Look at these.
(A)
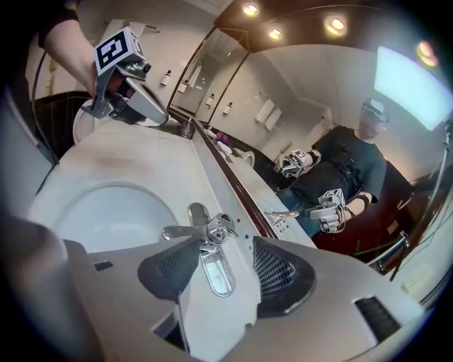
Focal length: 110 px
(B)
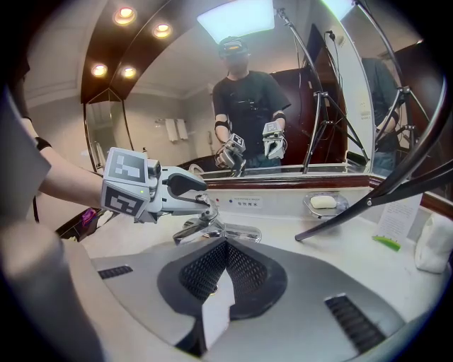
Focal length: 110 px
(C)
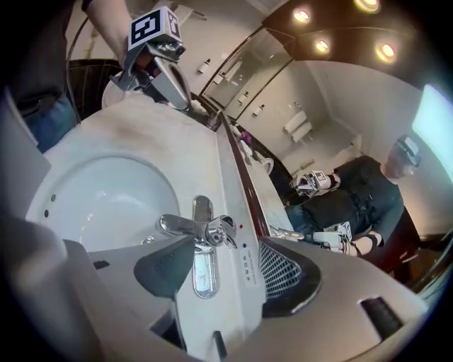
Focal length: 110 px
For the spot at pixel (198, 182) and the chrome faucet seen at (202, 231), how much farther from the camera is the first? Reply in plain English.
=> Relative to the camera, the spot at pixel (198, 182) is deeper than the chrome faucet seen at (202, 231) by 6.7 in.
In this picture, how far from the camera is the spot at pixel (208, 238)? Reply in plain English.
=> The spot at pixel (208, 238) sits 7.3 in from the camera.
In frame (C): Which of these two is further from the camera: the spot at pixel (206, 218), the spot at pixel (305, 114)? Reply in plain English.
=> Looking at the spot at pixel (206, 218) and the spot at pixel (305, 114), the one further back is the spot at pixel (305, 114).
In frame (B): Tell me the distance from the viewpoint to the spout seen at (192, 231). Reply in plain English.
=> Relative to the camera, the spout seen at (192, 231) sits at a depth of 8.3 in.
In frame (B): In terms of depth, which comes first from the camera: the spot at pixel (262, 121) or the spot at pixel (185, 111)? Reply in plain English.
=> When the spot at pixel (262, 121) and the spot at pixel (185, 111) are compared by distance to the camera, the closer is the spot at pixel (262, 121).
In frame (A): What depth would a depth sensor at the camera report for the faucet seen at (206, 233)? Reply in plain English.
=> The faucet seen at (206, 233) appears at a camera distance of 8.0 in.
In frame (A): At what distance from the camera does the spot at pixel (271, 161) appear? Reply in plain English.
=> The range from the camera to the spot at pixel (271, 161) is 68.8 in.
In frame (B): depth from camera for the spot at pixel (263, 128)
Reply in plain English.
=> The camera sees the spot at pixel (263, 128) at a depth of 28.3 in.
